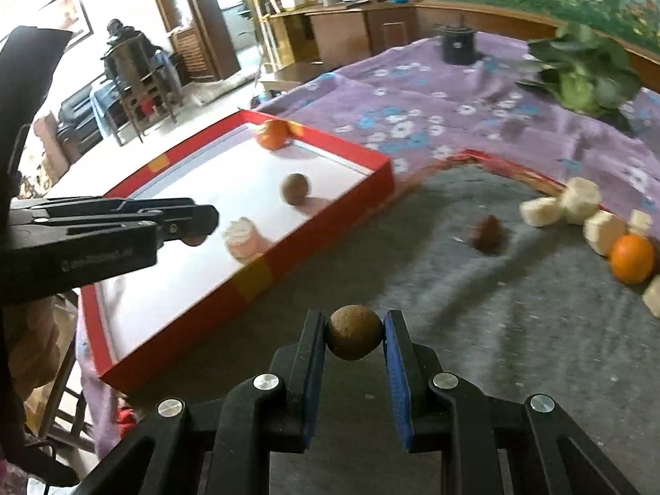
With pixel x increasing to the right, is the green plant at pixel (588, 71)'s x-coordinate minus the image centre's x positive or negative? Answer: positive
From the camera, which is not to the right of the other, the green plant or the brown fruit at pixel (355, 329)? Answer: the brown fruit
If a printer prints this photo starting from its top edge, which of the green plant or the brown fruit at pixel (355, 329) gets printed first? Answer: the green plant
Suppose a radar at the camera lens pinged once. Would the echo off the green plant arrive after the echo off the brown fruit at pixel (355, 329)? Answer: yes
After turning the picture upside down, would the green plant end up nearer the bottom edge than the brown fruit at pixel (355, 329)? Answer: yes
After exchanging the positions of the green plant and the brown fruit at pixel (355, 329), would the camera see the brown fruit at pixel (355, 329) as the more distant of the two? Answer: yes
